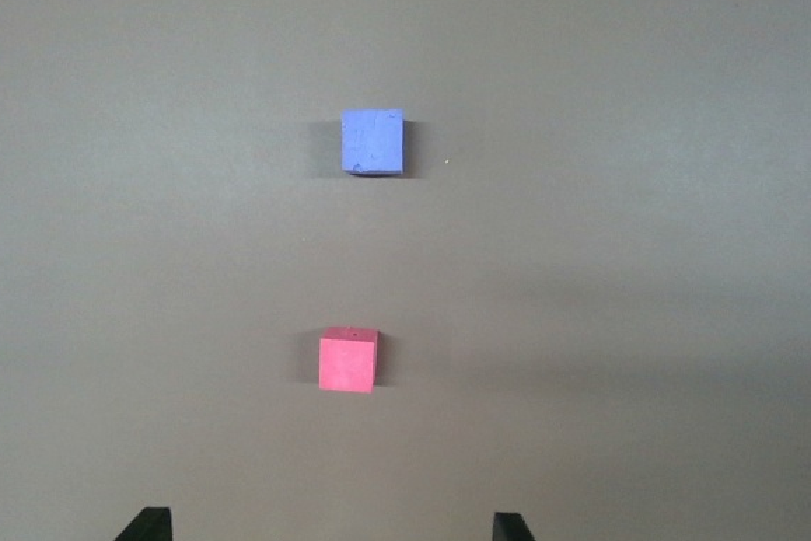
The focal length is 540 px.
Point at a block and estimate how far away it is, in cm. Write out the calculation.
Position in the image: (370, 132)
Edge pixels: (372, 110), (372, 174)
Size in the image = 174 - 110 = 64 px
True size ≈ 6.2 cm
Distance = focal length · true size / size in the image = 540 · 6.2 / 64 = 52.3 cm
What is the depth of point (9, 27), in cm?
60.3
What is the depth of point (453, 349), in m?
0.651
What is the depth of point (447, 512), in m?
0.702
